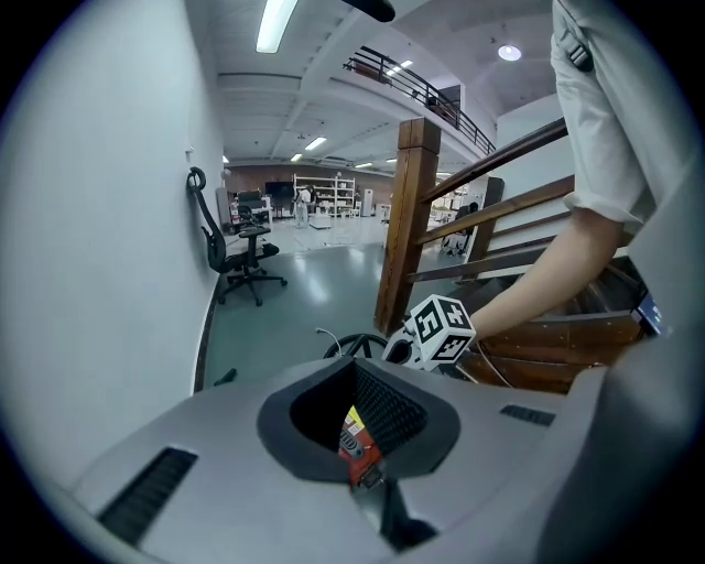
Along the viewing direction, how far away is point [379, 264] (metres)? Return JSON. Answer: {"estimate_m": 2.37}
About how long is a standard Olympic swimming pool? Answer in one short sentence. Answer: An Olympic swimming pool is 50 metres long.
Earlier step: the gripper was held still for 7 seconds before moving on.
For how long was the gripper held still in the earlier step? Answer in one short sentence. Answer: It was held still for 7 seconds.
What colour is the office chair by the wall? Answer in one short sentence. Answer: The office chair is black.
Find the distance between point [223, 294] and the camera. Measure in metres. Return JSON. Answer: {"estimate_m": 1.31}
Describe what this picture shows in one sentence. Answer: A fisheye view from a gripper shows a large indoor workspace with an office chair by a white wall, a wooden staircase railing, and a person's arm beside a cube printed with black and white markers.
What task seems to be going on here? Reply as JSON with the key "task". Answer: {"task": "using a hand-held gripper to handle a red and yellow object"}
